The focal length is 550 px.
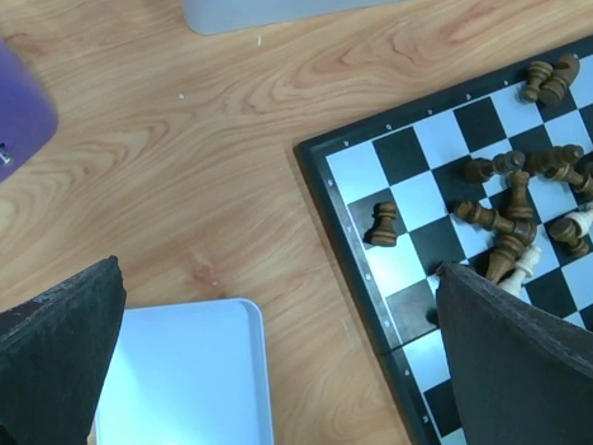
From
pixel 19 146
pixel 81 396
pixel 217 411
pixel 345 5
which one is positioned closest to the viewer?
pixel 81 396

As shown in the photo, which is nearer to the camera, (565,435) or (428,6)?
(565,435)

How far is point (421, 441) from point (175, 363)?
16.1 cm

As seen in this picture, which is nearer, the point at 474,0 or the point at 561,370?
the point at 561,370

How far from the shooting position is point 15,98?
0.261 metres

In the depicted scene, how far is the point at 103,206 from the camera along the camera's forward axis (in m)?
0.329

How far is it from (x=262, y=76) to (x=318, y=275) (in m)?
0.135

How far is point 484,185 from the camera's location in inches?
14.58

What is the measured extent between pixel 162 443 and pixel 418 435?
0.158 metres

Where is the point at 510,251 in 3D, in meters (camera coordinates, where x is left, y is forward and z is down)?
(-0.137, 0.354, 0.019)

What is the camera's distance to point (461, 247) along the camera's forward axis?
363 mm

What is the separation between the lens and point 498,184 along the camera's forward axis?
0.373 meters

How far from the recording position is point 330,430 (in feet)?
1.149

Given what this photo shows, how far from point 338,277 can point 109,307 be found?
0.236 meters

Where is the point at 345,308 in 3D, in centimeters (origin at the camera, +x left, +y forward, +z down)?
(-3.2, 35.9, 5.6)

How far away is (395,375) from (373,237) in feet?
0.291

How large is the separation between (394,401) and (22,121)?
0.278 meters

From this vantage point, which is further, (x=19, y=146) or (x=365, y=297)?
(x=365, y=297)

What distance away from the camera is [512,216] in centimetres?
36.0

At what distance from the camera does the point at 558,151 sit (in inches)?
13.84

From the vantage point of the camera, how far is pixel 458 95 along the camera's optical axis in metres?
0.372

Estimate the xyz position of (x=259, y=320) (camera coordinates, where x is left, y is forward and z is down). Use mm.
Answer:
(23, 334, 59)

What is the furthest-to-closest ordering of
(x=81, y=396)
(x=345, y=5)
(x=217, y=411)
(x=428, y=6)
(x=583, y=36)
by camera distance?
1. (x=583, y=36)
2. (x=428, y=6)
3. (x=345, y=5)
4. (x=217, y=411)
5. (x=81, y=396)
